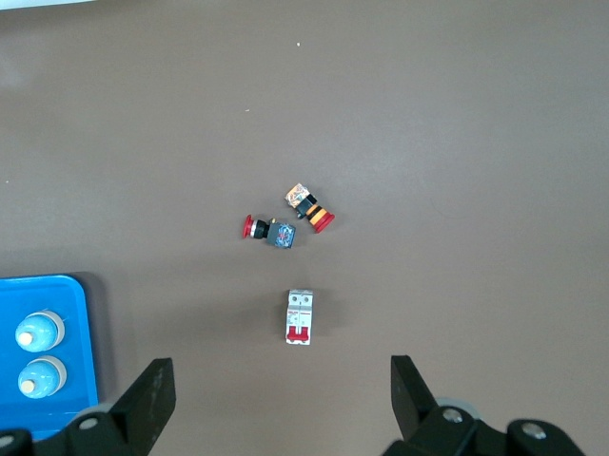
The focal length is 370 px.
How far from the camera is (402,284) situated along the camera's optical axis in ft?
1.93

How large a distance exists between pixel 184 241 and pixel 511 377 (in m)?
0.57

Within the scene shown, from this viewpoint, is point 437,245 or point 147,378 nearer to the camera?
point 147,378

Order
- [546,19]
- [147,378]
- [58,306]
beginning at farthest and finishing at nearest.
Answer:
[58,306], [546,19], [147,378]

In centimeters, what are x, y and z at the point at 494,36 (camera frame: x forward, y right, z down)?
(55.3, 28.5, -29.3)

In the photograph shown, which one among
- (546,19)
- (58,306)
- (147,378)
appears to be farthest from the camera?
(58,306)

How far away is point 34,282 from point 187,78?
39.7cm

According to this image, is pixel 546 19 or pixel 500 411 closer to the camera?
pixel 546 19

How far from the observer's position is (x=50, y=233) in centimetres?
59.2

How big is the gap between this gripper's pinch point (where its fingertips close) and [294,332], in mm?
376

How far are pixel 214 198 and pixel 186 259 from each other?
0.11m

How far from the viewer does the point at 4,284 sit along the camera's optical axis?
566 millimetres

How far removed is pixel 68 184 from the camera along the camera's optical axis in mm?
585

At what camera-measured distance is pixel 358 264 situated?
23.08 inches

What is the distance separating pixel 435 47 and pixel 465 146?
6.24 inches

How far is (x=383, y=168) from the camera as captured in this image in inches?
22.55

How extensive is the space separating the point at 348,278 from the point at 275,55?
36.5 centimetres

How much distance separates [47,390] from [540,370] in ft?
2.59

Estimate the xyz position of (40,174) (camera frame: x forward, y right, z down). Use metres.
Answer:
(0.585, -0.427, -0.089)

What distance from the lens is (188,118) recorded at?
57.2cm

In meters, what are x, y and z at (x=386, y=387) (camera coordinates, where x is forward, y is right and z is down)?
(0.601, 0.131, 0.259)

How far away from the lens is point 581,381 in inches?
23.32

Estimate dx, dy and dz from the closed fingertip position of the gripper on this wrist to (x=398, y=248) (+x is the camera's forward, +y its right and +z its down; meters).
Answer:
(0.419, 0.156, -0.030)

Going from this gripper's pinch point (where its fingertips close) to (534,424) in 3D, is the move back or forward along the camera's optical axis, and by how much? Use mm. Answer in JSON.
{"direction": "back", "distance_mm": 67}

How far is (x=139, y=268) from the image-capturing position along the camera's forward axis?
59.3 cm

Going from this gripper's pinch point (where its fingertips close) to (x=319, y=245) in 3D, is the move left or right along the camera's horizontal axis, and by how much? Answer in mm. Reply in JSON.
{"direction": "right", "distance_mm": 31}

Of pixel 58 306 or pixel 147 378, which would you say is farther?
pixel 58 306
